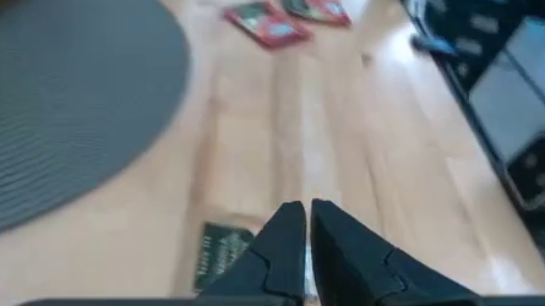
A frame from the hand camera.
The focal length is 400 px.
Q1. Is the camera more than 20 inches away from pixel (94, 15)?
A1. nope

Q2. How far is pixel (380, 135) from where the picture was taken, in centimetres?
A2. ~31.2 centimetres

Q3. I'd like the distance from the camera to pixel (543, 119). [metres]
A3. ~1.973 metres

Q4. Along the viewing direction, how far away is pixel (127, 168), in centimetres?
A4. ~22.6 centimetres

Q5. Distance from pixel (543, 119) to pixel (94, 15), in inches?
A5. ~87.6 inches

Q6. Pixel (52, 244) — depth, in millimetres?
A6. ~185 millimetres

